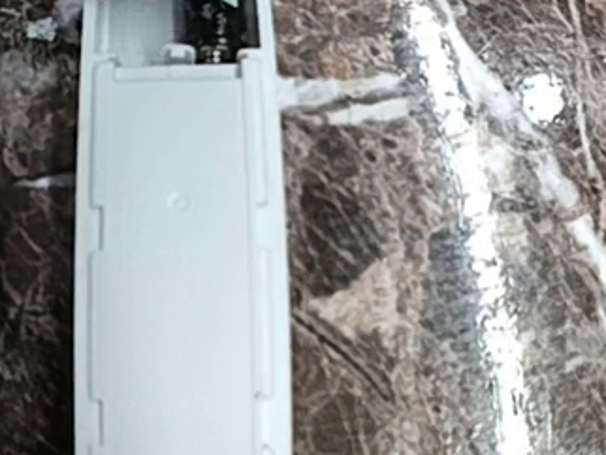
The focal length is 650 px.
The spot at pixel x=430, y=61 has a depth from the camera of 11.7cm.
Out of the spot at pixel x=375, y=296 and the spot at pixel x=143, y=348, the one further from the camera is the spot at pixel x=375, y=296.
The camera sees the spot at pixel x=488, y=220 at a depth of 11.3cm.
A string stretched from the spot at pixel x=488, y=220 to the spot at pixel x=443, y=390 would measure 3.0cm.
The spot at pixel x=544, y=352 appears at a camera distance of 11.0cm.
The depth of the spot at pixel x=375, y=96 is 11.5cm.
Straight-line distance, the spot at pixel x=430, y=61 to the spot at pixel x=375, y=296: 4.4cm.
